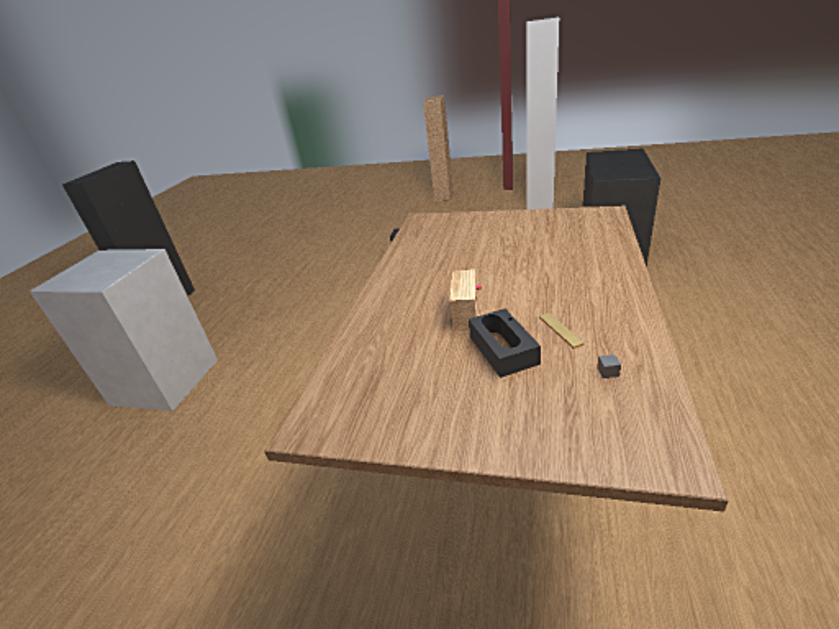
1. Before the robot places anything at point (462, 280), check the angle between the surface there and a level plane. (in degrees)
0
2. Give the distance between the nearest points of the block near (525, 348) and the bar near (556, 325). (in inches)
3.2
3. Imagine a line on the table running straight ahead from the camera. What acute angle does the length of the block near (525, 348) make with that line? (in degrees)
13
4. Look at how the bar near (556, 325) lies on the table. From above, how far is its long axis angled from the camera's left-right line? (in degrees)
70
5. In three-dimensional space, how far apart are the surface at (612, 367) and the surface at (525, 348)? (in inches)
6.4
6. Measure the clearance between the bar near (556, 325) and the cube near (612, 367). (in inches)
2.8
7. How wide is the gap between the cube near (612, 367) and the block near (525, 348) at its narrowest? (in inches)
4.3
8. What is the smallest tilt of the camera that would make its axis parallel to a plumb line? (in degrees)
57
